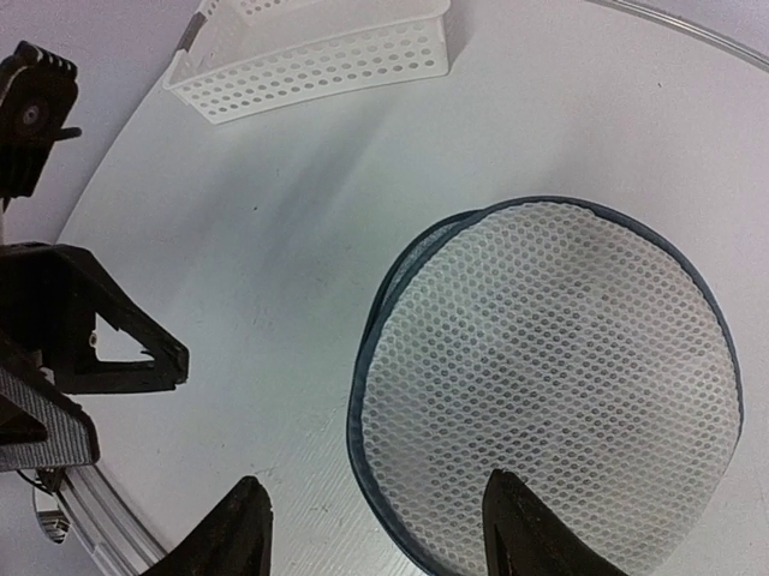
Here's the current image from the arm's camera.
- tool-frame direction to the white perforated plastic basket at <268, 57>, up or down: up
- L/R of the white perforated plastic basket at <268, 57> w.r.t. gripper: left
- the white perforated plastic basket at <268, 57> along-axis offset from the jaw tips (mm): 318
